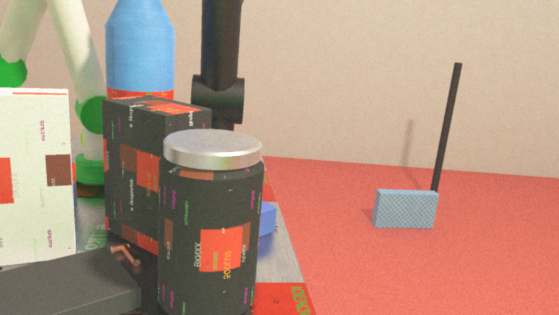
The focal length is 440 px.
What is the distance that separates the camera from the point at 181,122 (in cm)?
45.0

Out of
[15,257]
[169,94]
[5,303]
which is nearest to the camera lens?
[5,303]

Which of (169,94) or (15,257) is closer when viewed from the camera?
(15,257)

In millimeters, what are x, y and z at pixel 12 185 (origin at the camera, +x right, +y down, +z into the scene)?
(-253, 26, 417)

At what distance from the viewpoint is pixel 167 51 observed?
57.0cm

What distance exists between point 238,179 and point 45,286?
0.193 metres

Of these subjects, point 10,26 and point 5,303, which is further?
point 10,26

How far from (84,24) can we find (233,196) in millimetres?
408

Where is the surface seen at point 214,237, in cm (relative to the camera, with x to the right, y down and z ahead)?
(-5.1, 6.3, 34.7)

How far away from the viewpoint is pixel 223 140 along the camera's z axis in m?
0.369

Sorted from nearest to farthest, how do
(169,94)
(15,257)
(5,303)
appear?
1. (5,303)
2. (15,257)
3. (169,94)

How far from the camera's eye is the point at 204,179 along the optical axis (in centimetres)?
33.3

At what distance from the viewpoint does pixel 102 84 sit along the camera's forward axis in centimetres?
63.8

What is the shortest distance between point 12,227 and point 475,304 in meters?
2.005

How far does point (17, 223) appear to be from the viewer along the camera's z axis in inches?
16.88

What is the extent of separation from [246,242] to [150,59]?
0.302m

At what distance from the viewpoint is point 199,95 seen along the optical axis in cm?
62.6

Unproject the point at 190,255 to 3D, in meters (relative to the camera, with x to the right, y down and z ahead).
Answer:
(-0.071, 0.078, 0.352)

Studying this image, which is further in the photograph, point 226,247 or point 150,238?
point 150,238

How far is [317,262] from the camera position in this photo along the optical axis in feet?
7.255

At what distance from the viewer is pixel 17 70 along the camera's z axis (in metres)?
0.641

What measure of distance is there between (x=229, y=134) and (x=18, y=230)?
233mm

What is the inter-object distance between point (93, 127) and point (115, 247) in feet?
0.756
